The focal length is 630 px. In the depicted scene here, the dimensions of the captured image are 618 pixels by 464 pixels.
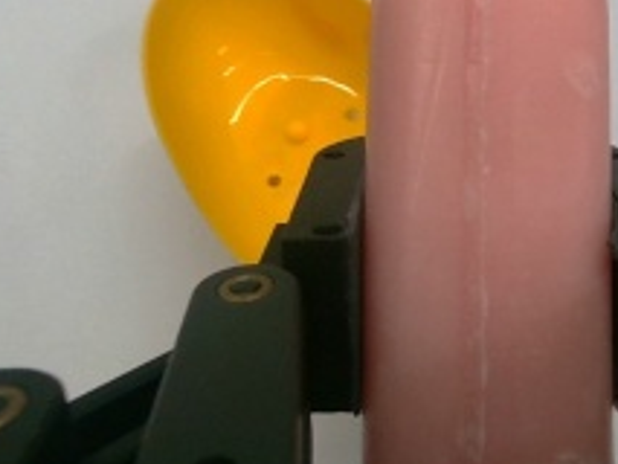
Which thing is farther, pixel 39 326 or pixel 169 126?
pixel 39 326

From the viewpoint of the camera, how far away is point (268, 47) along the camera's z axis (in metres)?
0.19

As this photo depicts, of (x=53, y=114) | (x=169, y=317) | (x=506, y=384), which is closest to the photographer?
(x=506, y=384)

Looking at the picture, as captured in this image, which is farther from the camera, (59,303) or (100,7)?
(100,7)

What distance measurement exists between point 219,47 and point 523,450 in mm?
152

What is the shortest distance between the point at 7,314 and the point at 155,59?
9.9cm

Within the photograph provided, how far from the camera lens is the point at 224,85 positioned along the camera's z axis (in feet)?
0.63

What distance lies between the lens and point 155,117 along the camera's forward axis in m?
0.17

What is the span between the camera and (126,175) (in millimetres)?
226

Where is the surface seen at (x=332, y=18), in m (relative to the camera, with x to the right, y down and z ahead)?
(0.007, -0.063, 0.186)

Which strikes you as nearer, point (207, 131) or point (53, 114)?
point (207, 131)

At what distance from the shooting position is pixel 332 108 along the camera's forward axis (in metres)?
0.20

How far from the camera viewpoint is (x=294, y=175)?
7.65 inches

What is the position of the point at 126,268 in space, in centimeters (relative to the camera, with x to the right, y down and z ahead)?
(-5.7, 1.1, 21.8)

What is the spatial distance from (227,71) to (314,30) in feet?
0.09

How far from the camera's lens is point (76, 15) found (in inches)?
9.56

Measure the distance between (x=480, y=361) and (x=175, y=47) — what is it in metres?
0.14

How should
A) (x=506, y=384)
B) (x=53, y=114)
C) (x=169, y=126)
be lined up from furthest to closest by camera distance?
(x=53, y=114)
(x=169, y=126)
(x=506, y=384)

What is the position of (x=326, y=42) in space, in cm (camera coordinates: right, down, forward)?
(0.6, -5.8, 19.2)

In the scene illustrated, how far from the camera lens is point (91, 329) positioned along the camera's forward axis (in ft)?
0.70

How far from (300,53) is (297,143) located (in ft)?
0.09

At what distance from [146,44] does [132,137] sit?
0.201 feet

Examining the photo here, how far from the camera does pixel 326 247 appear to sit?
75 mm
